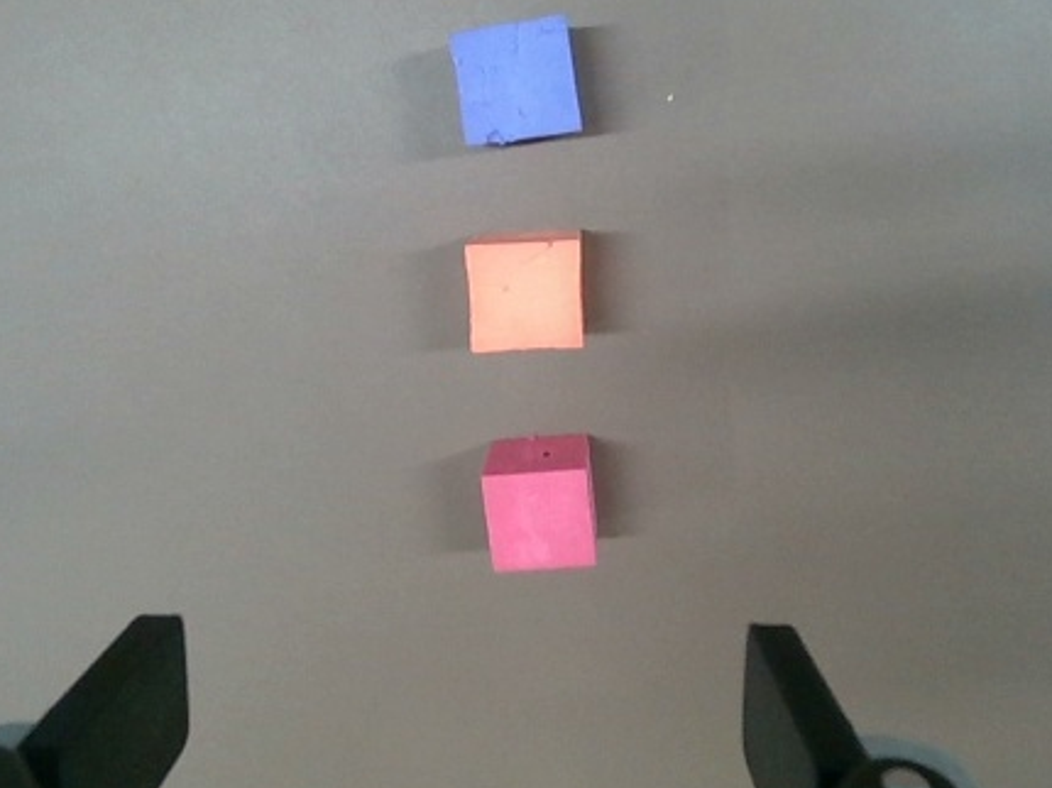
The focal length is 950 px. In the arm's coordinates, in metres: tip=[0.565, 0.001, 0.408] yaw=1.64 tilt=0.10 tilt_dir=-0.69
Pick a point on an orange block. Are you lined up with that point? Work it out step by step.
Orange block: at (527, 292)
Going straight down, the gripper lands at: (554, 326)
Offset right in the image ≈ -0.015 m
Offset up in the image ≈ 0.019 m
Image right, in the arm's axes = (cos(yaw), sin(yaw)) = (cos(1.64), sin(1.64)) = (-0.069, 0.998)
Image up, in the arm's axes = (-sin(yaw), cos(yaw)) = (-0.998, -0.069)
Move = offset right × image right + offset up × image up = -0.015 × (-0.069, 0.998) + 0.019 × (-0.998, -0.069) = (-0.018, -0.016) m
Target = tip + move = (0.565, 0.001) + (-0.018, -0.016) = (0.547, -0.015) m
Distance to move = √((-0.018)² + (-0.016)²) = 0.024 m
Lined up (within 0.02 m)? 0.024 ≥ 0.02, so no
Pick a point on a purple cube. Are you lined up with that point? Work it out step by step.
Purple cube: at (519, 81)
Going straight down, the gripper lands at: (554, 326)
Offset right in the image ≈ -0.015 m
Offset up in the image ≈ 0.129 m
Image right, in the arm's axes = (cos(yaw), sin(yaw)) = (cos(1.64), sin(1.64)) = (-0.069, 0.998)
Image up, in the arm's axes = (-sin(yaw), cos(yaw)) = (-0.998, -0.069)
Move = offset right × image right + offset up × image up = -0.015 × (-0.069, 0.998) + 0.129 × (-0.998, -0.069) = (-0.128, -0.024) m
Target = tip + move = (0.565, 0.001) + (-0.128, -0.024) = (0.437, -0.023) m
Distance to move = √((-0.128)² + (-0.024)²) = 0.130 m
Lined up (within 0.02 m)? 0.130 ≥ 0.02, so no
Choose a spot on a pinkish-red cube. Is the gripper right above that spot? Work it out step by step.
Pinkish-red cube: at (541, 502)
Going straight down, the gripper lands at: (554, 326)
Offset right in the image ≈ -0.009 m
Offset up in the image ≈ -0.101 m
Image right, in the arm's axes = (cos(yaw), sin(yaw)) = (cos(1.64), sin(1.64)) = (-0.069, 0.998)
Image up, in the arm's axes = (-sin(yaw), cos(yaw)) = (-0.998, -0.069)
Move = offset right × image right + offset up × image up = -0.009 × (-0.069, 0.998) + (-0.101) × (-0.998, -0.069) = (0.101, -0.002) m
Target = tip + move = (0.565, 0.001) + (0.101, -0.002) = (0.666, -0.001) m
Distance to move = √(0.101² + (-0.002)²) = 0.101 m
Lined up (within 0.02 m)? 0.101 ≥ 0.02, so no
